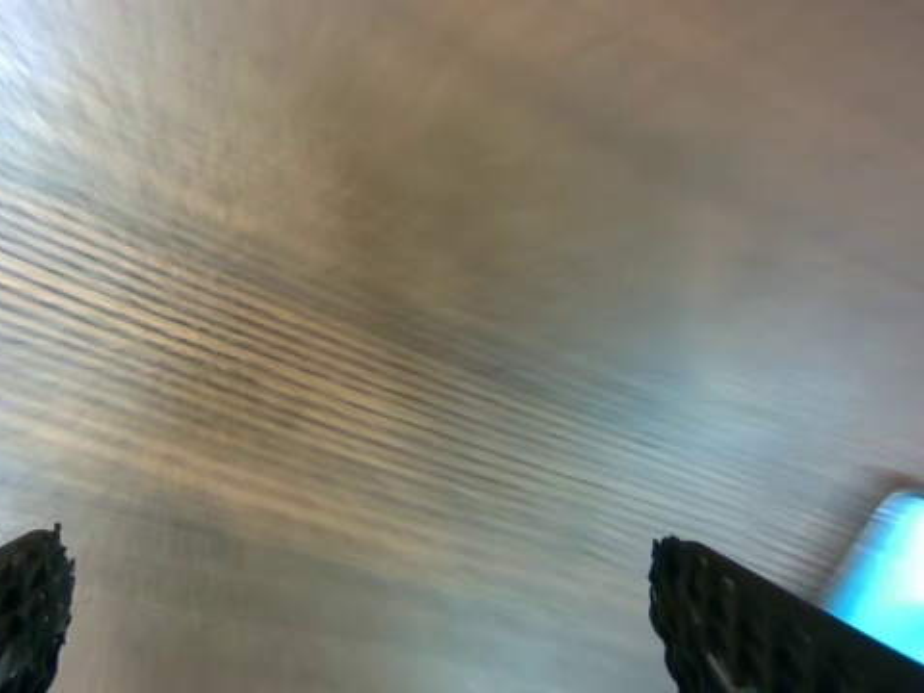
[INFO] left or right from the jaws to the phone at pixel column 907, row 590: right
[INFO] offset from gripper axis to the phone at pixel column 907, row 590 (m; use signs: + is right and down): (0.146, 0.060)
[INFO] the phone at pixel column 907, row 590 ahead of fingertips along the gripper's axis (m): 0.051
